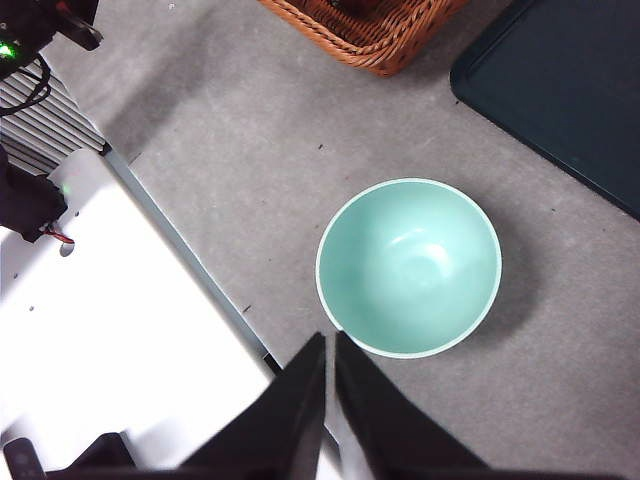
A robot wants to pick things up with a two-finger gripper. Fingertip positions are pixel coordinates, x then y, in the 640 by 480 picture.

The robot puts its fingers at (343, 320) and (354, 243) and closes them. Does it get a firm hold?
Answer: No

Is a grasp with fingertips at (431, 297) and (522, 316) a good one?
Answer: Yes

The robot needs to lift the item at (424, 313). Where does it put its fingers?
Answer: [[312, 279], [388, 282]]

